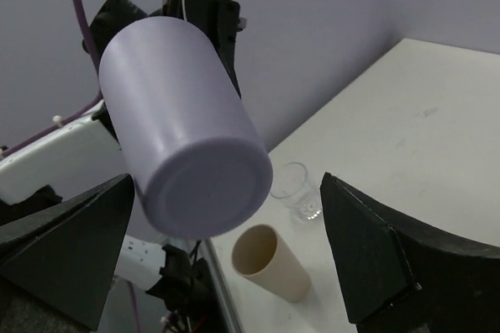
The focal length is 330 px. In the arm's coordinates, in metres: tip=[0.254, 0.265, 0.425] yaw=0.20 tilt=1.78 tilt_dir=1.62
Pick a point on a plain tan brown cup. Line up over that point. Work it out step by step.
Plain tan brown cup: at (258, 245)
Where the gripper would land: (225, 182)
Error right in the image ≈ -0.177 m (measured in the arm's xy plane; from this camera angle, the point appears right of the landing spot)
Error up in the image ≈ 0.237 m (measured in the arm's xy plane; from this camera angle, the point appears below the landing spot)
Image right, in the arm's axes = (cos(yaw), sin(yaw)) = (cos(0.20), sin(0.20)) = (0.980, 0.199)
Image up, in the arm's axes = (-sin(yaw), cos(yaw)) = (-0.199, 0.980)
Move = error right × image right + error up × image up = -0.177 × (0.980, 0.199) + 0.237 × (-0.199, 0.980) = (-0.221, 0.197) m
Target = tip + move = (0.254, 0.265) + (-0.221, 0.197) = (0.033, 0.462) m
Length of the move = √((-0.221)² + 0.197²) = 0.296 m
Lined up to begin with (within 0.02 m)? 0.296 ≥ 0.02, so no
